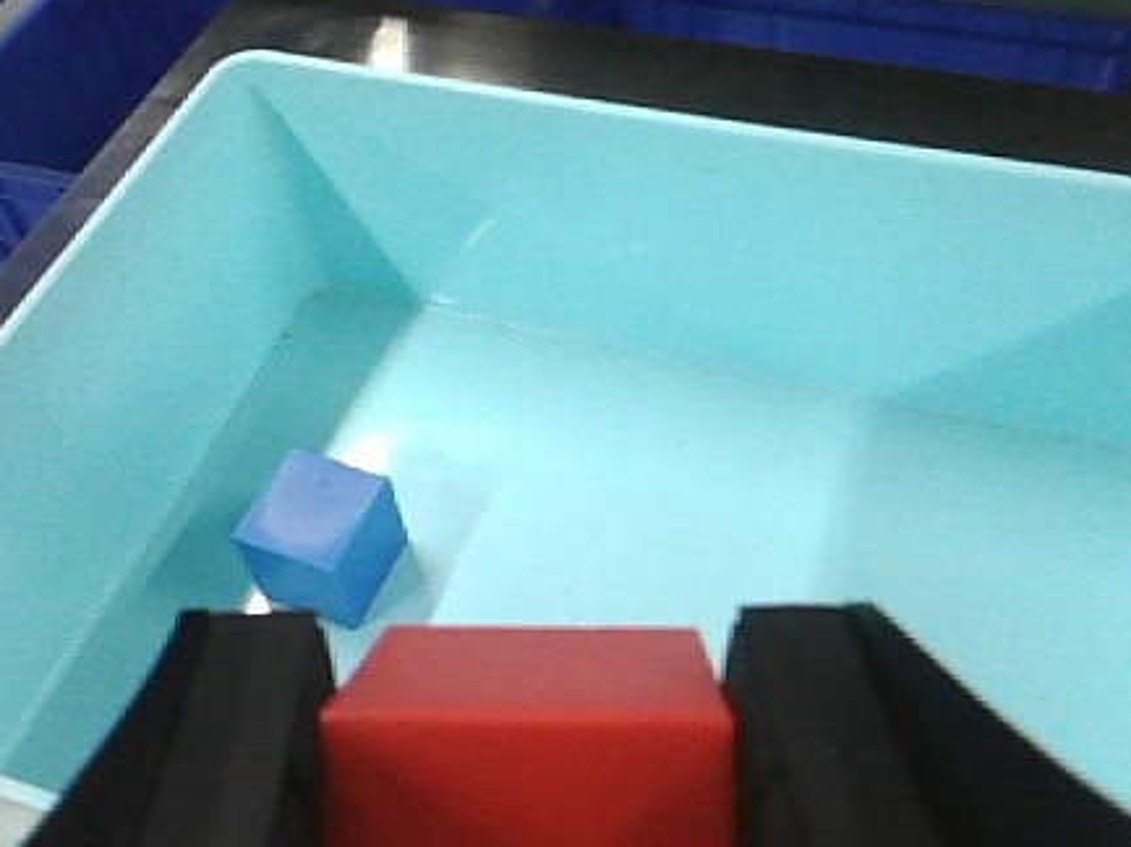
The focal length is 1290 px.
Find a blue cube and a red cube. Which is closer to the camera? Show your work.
Blue cube: at (322, 537), depth ~ 36.5 cm
Red cube: at (528, 835), depth ~ 10.3 cm
Compare the depths: 10.3 < 36.5
Closer to the camera: red cube
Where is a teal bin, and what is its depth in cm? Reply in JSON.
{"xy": [24, 547], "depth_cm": 35.4}
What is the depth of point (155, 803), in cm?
8.4
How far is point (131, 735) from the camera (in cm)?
9.3
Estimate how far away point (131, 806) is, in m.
0.084
